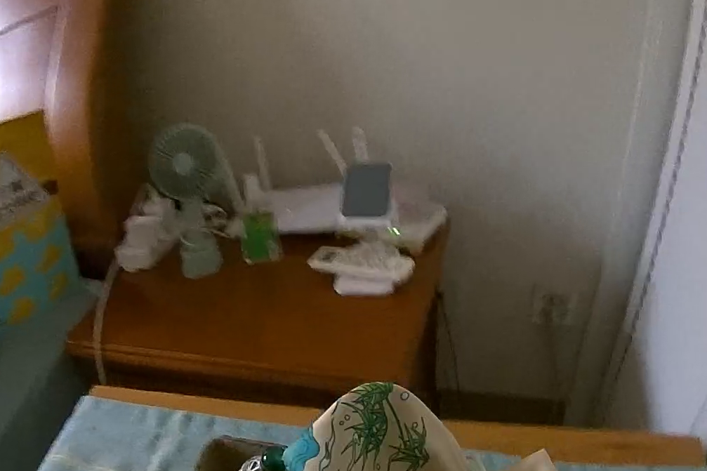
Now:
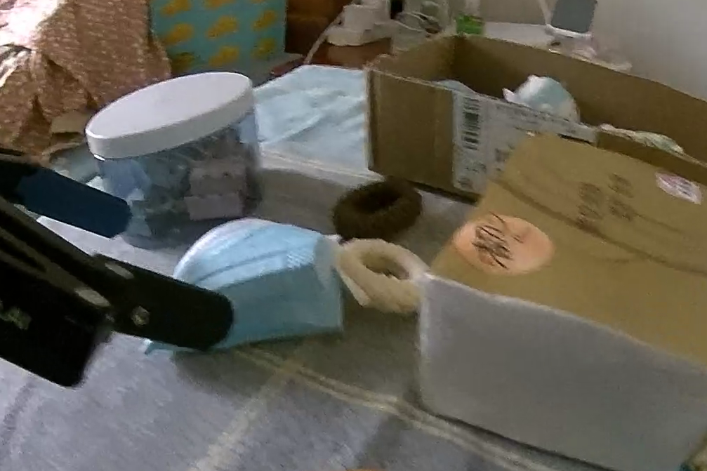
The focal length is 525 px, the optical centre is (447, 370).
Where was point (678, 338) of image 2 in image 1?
out of view
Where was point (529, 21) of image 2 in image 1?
[324, 180]
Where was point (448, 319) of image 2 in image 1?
out of view
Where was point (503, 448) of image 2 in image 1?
out of view
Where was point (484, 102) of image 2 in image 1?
out of view
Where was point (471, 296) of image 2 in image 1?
out of view
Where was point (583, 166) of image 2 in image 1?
out of view
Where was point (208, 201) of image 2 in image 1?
out of view
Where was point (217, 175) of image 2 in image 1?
out of view
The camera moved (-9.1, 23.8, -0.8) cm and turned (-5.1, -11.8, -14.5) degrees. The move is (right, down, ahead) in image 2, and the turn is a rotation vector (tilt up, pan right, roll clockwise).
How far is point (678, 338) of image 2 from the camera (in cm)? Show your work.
Match in image 1: out of view, so can't triangulate
Depth: about 13.7 cm
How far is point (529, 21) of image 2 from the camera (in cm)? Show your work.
Match in image 1: (324, 180)
Lens distortion: too large to triangulate
Depth: about 81.2 cm
